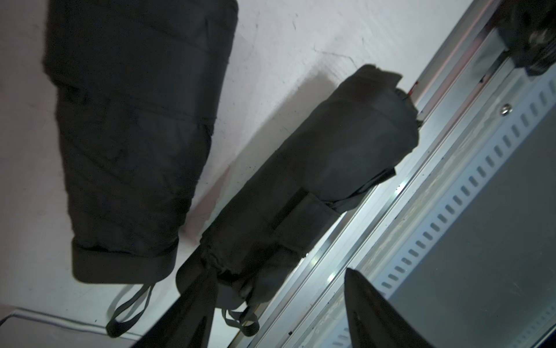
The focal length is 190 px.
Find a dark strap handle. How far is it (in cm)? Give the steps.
Location: (116, 328)
Opposite edges: (124, 303), (139, 318)
Size in pixels = sqrt((139 - 124)^2 + (318 - 303)^2) = 21 px
Actual size ≈ 1.7 cm
Distance from the camera = focal length * actual size / size in pixels = 190 * 1.7 / 21 = 15.4 cm
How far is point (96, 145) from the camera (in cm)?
8.6
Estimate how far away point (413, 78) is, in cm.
14.5
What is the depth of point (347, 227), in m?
0.176
